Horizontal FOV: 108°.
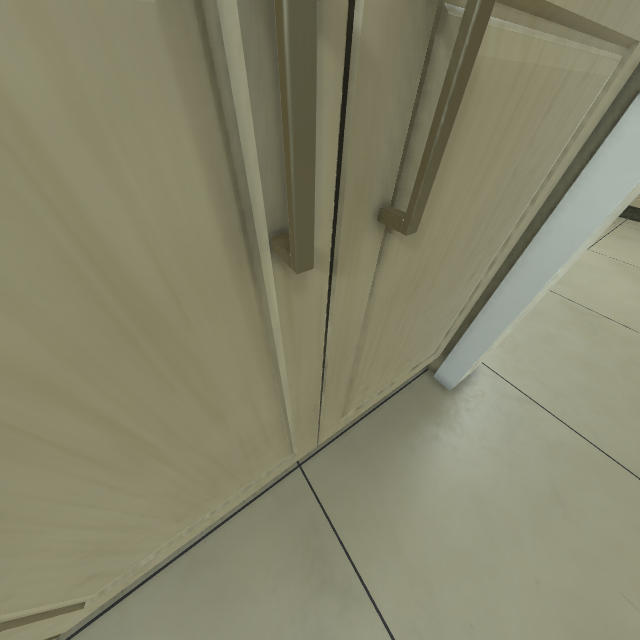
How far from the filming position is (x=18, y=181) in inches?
3.43

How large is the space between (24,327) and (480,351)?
32.92 inches

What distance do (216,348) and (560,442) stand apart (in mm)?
1051

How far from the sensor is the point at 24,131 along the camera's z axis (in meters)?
0.082

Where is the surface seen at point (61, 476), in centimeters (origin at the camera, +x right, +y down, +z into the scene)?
(-20.5, 12.4, 18.4)

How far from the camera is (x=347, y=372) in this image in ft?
1.316

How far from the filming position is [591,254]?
1.578 meters

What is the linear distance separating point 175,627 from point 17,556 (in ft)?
1.515

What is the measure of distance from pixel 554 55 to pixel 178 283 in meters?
0.384

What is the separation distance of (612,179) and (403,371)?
51.5 centimetres

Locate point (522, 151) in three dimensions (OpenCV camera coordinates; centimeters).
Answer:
(24.9, -20.7, 28.5)

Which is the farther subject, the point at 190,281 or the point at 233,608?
the point at 233,608

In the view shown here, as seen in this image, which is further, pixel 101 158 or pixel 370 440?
pixel 370 440

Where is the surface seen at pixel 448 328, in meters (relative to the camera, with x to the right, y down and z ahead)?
(0.354, 0.023, 0.638)

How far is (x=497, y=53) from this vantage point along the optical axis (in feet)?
0.578

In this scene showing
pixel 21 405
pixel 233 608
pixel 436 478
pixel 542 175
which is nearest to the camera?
pixel 21 405

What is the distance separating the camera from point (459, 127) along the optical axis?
0.200 m

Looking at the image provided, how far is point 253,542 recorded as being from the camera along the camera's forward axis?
544 mm

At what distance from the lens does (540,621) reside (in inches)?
18.76

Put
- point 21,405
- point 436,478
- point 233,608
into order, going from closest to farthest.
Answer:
point 21,405, point 233,608, point 436,478

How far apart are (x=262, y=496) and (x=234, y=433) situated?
0.435m

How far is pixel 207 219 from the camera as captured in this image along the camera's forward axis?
132mm
